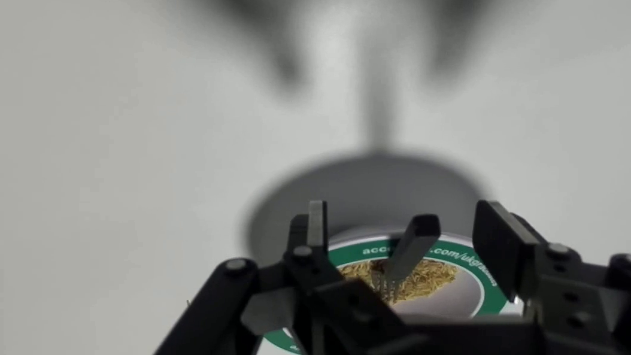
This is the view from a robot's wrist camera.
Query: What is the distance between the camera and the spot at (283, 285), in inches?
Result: 4.5 inches.
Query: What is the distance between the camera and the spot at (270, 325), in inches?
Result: 4.7 inches.
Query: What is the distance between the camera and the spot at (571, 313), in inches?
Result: 3.4 inches.
